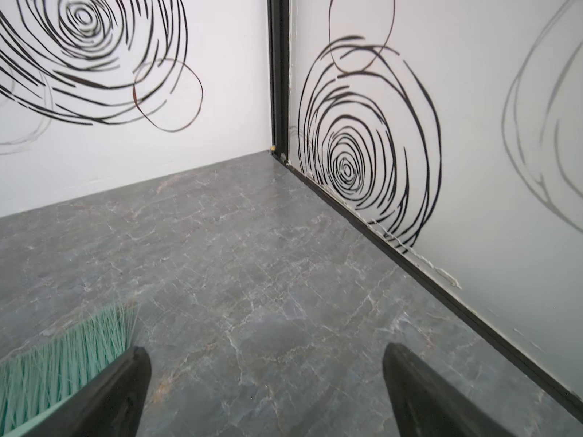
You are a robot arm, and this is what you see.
Give a pixel on the brush bristles, and its distance along the optical axis in inches. Write "NOT_FOUND" for anything that's not in the picture.
(36, 374), 7.2 inches
